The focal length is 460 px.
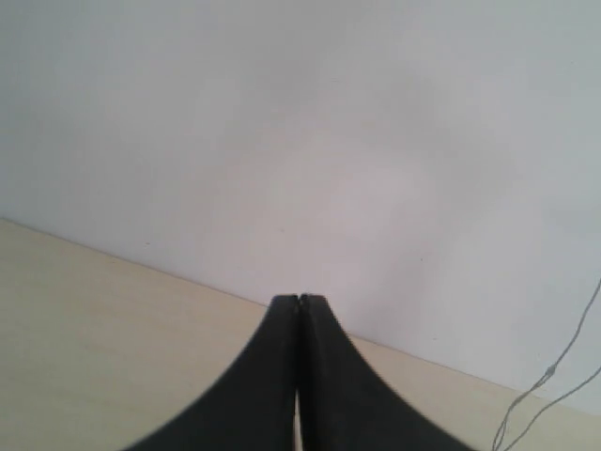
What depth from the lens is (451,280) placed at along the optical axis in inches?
29.97

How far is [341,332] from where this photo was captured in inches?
3.78

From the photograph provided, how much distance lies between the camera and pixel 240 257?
2.270 feet

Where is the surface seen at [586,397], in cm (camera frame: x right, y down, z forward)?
(54.7, 36.7, 88.6)

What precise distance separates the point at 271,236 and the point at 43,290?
0.30 metres

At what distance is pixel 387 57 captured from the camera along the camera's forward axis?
0.63m

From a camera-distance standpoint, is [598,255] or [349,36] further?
[598,255]

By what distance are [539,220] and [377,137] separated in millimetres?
311

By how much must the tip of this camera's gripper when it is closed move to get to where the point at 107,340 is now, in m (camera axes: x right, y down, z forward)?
(-0.201, 0.110, 0.367)

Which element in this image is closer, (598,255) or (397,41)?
(397,41)

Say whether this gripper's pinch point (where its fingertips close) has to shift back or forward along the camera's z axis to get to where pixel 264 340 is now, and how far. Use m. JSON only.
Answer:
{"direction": "back", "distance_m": 0.029}

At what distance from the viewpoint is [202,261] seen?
68.5cm

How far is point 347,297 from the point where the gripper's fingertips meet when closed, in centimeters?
63.8

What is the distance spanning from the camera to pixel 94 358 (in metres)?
0.46

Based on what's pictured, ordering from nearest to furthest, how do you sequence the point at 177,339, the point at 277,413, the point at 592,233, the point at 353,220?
1. the point at 277,413
2. the point at 177,339
3. the point at 353,220
4. the point at 592,233

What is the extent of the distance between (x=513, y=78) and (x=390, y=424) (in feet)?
2.31

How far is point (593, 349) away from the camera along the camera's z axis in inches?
33.46

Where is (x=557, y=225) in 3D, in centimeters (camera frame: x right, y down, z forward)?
(41.9, 3.3, 75.7)

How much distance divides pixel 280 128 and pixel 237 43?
122 mm

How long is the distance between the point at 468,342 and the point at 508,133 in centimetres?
36.3

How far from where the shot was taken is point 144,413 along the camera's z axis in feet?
1.36

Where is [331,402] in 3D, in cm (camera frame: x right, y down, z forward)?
(0.5, 3.0, 7.1)

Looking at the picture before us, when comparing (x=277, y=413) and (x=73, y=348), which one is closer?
(x=277, y=413)

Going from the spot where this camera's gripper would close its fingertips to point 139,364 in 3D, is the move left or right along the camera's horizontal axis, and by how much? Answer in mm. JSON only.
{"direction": "left", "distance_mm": 163}

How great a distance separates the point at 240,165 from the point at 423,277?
0.35 metres

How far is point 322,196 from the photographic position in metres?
0.68

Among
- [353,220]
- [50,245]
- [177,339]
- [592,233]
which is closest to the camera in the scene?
[177,339]
